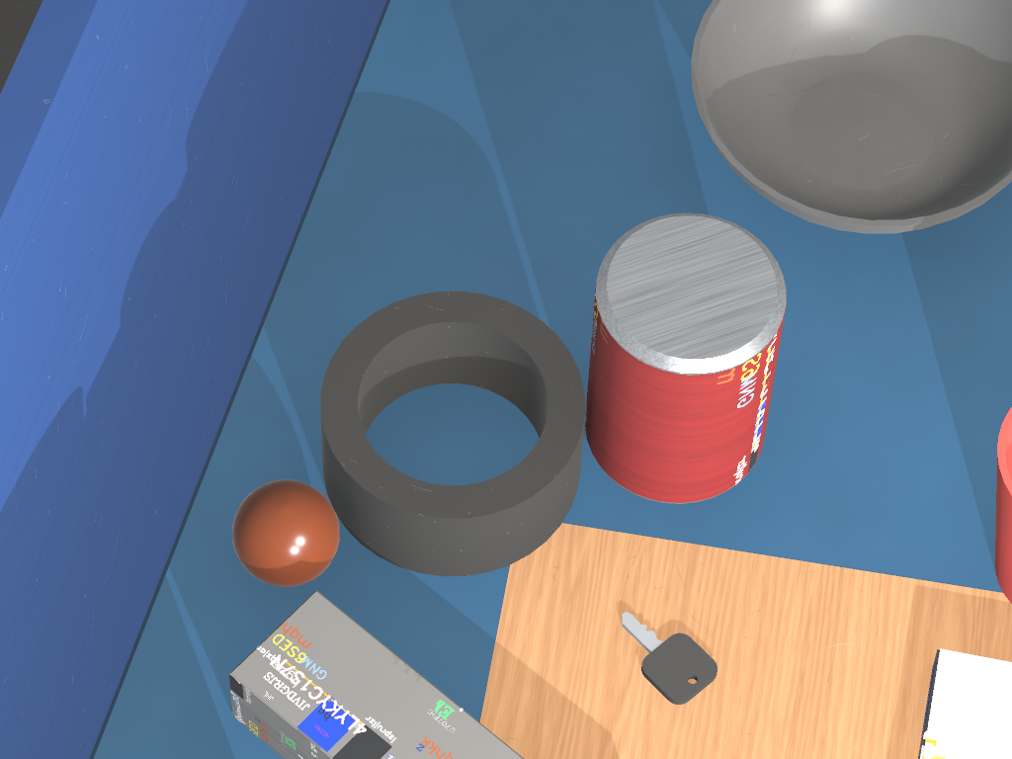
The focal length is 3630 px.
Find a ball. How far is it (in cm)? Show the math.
Location: (286, 533)
Edges: (232, 533), (339, 533)
Apparent span = 339 − 232 = 107 px
Actual span ≈ 4.2 cm
Depth = focal length × actual span ÷ apparent span = 3630 × 4.2 ÷ 107 = 142.5 cm
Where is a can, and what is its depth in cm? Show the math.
Location: (683, 357)
Edges: (591, 349), (775, 366)
Apparent span = √((775 − 591)² + (366 − 349)²) = 185 px
Actual span ≈ 7.2 cm
Depth = focal length × actual span ÷ apparent span = 3630 × 7.2 ÷ 185 = 141.3 cm
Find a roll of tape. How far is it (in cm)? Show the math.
Location: (461, 355)
Edges: (452, 292), (452, 575)
Apparent span = 575 − 292 = 283 px
Actual span ≈ 11.5 cm
Depth = focal length × actual span ÷ apparent span = 3630 × 11.5 ÷ 283 = 147.5 cm
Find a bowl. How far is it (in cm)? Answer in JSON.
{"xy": [861, 106], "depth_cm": 158.1}
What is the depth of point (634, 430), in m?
1.44
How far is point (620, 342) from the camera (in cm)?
139.6
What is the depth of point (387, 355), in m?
1.47
